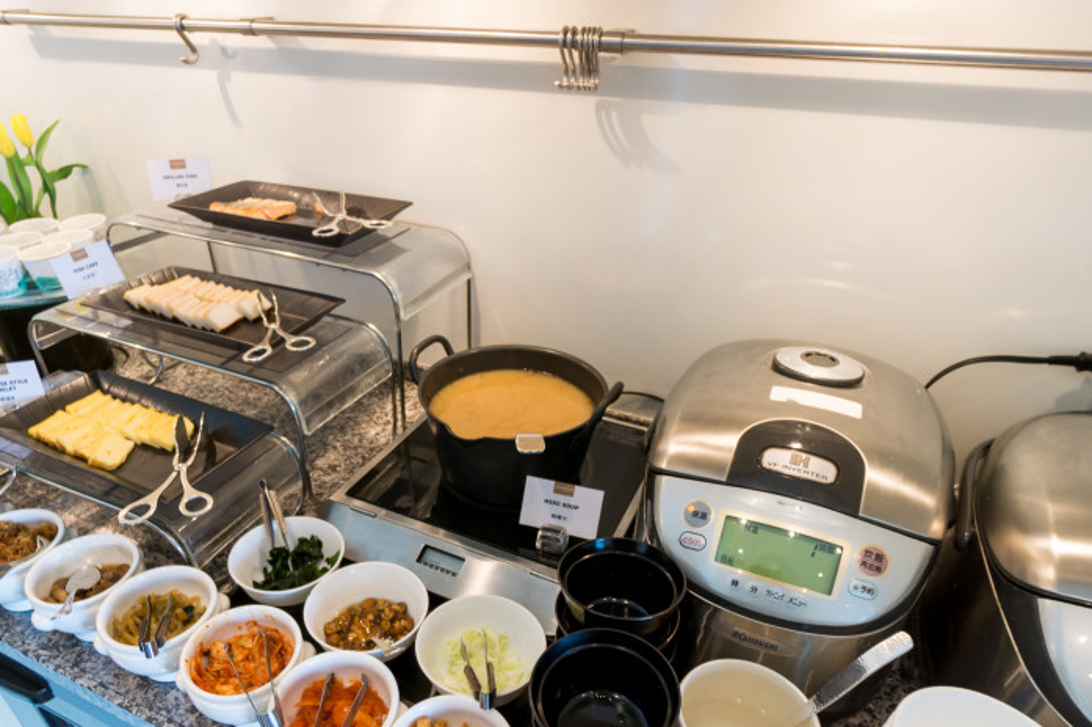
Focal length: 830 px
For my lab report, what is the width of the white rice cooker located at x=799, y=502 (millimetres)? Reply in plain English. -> The width of the white rice cooker located at x=799, y=502 is 261 mm.
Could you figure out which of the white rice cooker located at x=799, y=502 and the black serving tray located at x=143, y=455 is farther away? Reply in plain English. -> Between the white rice cooker located at x=799, y=502 and the black serving tray located at x=143, y=455, the object deeper in the scene is the black serving tray.
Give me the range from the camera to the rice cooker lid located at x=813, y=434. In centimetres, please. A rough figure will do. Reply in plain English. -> The range from the camera to the rice cooker lid located at x=813, y=434 is 63 cm.
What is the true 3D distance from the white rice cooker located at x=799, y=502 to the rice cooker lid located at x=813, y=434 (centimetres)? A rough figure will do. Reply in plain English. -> A string stretched from the white rice cooker located at x=799, y=502 to the rice cooker lid located at x=813, y=434 would measure 6 cm.
